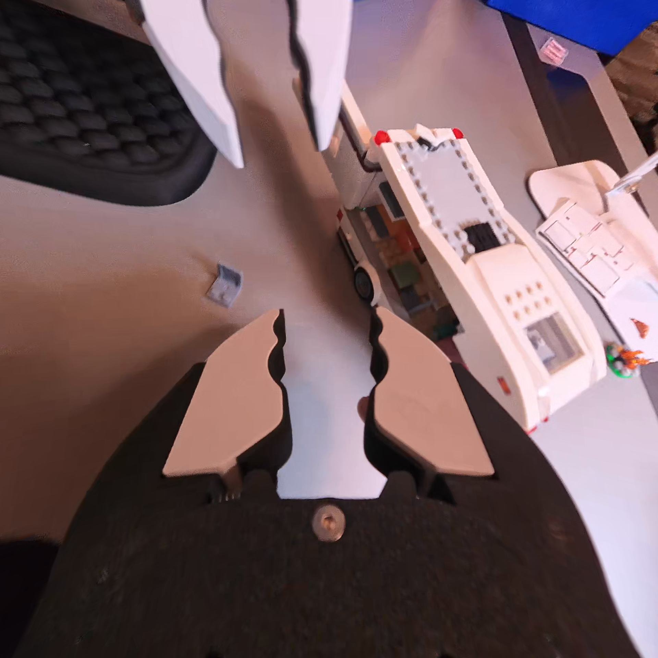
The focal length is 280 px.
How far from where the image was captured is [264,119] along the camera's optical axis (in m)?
0.230

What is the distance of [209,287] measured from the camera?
0.178 m

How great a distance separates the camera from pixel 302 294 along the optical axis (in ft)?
0.637

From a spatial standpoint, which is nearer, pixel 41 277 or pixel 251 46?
pixel 41 277

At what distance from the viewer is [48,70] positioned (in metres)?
0.170

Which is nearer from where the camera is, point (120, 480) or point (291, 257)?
point (120, 480)

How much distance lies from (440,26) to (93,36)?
38.8 cm

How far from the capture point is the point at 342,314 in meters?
0.198

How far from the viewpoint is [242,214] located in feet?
0.655

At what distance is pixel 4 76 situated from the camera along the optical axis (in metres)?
0.161

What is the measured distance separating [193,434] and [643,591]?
32.8cm

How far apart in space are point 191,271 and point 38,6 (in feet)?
0.659

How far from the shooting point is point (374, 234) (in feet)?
0.631

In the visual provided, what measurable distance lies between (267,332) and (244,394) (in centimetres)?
3.2

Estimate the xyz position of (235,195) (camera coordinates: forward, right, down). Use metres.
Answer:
(0.202, -0.068, -0.098)

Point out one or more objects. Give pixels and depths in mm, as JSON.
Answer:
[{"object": "white brick camper", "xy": [462, 256], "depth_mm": 135}, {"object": "small grey brick", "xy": [224, 284], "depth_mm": 179}, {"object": "bare worktop", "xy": [107, 249], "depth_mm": 168}]

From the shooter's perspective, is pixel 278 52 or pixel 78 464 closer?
pixel 78 464

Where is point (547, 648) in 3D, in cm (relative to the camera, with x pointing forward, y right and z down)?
(3.7, 2.9, 4.3)
